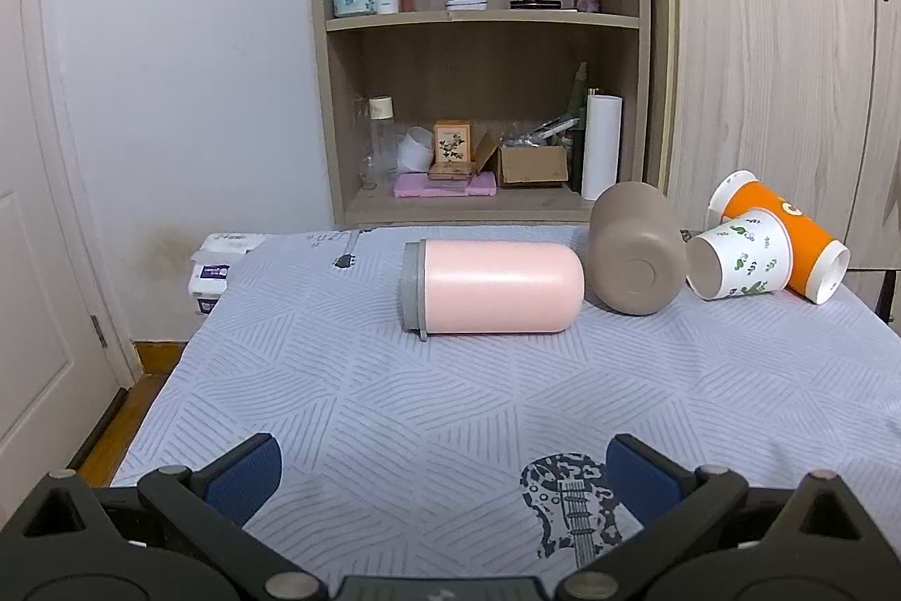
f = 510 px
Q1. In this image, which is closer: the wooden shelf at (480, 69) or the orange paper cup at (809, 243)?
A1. The orange paper cup is closest.

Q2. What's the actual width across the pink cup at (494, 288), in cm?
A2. Looks like 6.1 cm.

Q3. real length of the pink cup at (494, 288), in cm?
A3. I'd put the pink cup at (494, 288) at 12.0 cm.

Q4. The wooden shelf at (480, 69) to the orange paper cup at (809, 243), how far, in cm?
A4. 74.9 cm

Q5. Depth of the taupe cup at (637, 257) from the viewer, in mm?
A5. It's about 331 mm away.

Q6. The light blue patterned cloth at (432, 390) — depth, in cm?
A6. I'd say 29.8 cm.

